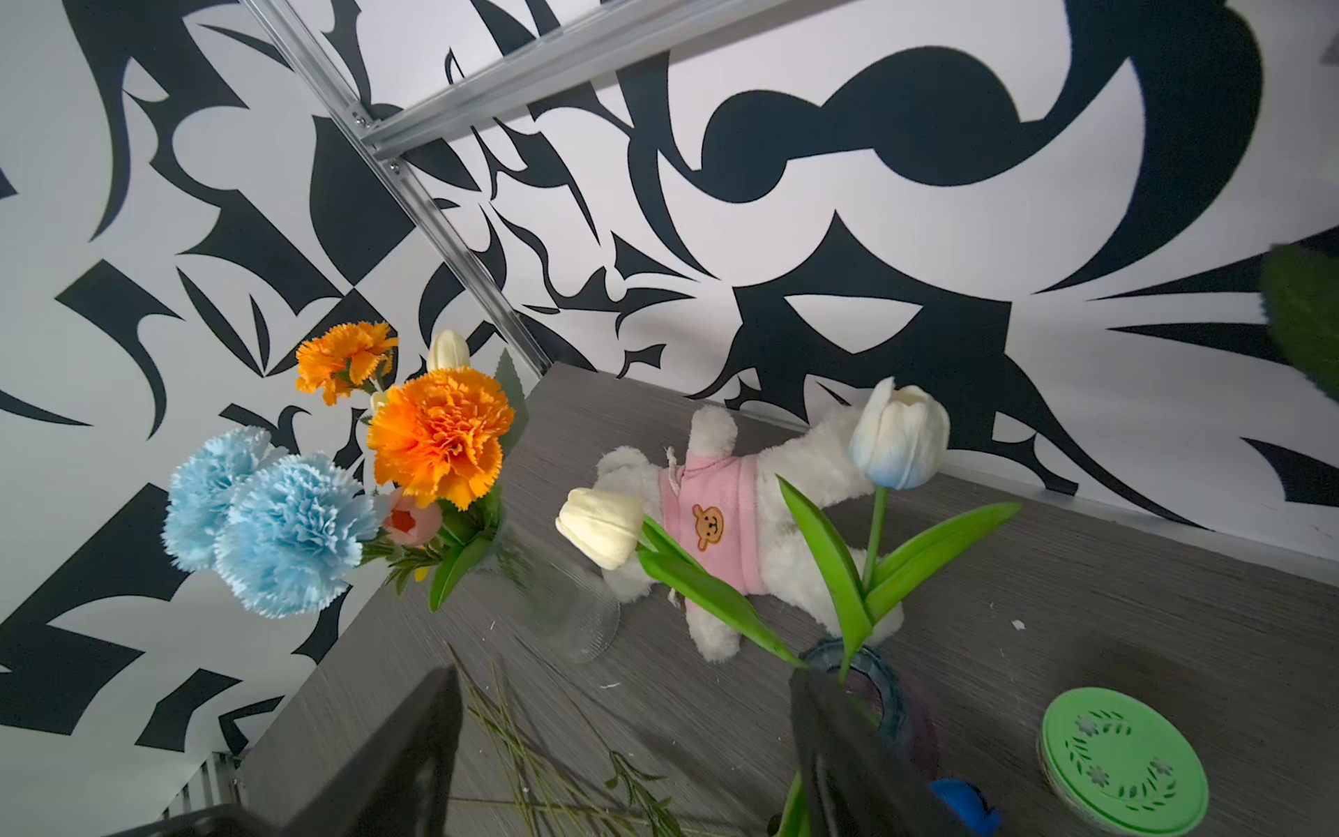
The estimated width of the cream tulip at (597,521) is 4.2 centimetres.
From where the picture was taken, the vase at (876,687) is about 26.6 centimetres away.
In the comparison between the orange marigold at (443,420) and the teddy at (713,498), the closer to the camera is the orange marigold.
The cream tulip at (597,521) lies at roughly 23.2 centimetres from the camera.
